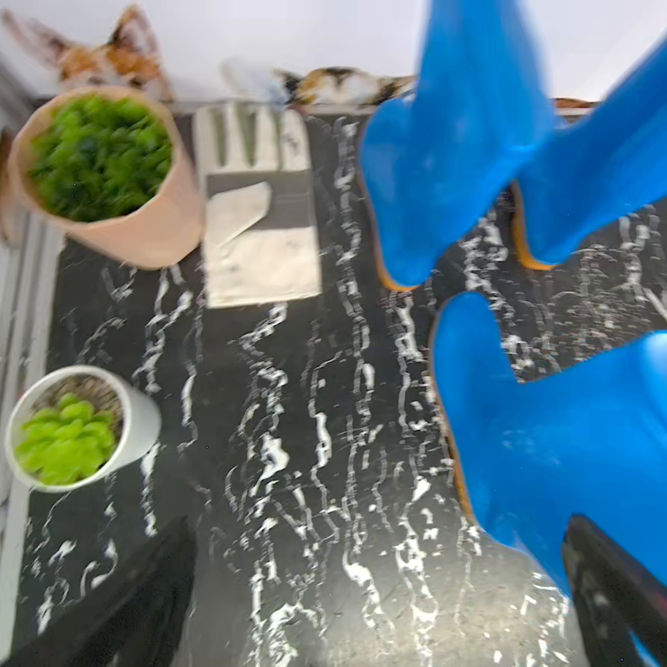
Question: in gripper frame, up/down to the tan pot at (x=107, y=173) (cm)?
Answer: 5.2 cm up

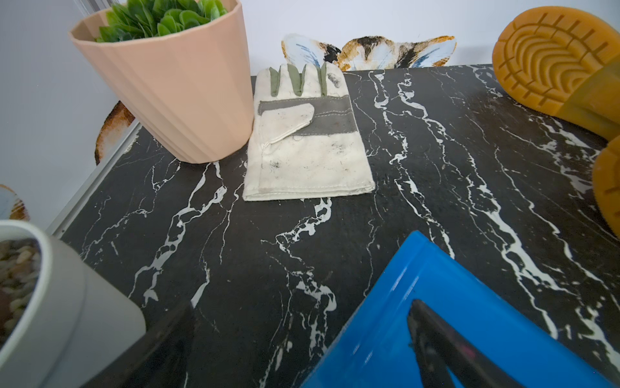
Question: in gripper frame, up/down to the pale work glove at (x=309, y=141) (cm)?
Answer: 2.1 cm up

